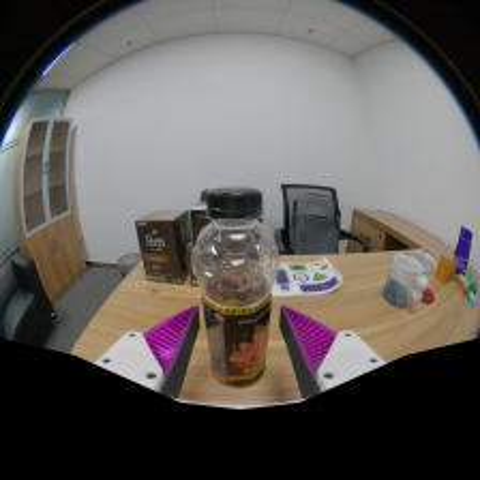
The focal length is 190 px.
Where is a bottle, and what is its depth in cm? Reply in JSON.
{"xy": [234, 258], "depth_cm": 12.7}
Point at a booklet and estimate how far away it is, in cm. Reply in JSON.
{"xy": [316, 277], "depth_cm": 42.3}
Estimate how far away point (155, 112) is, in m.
1.246
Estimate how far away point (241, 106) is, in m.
1.273
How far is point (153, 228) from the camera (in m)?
0.352
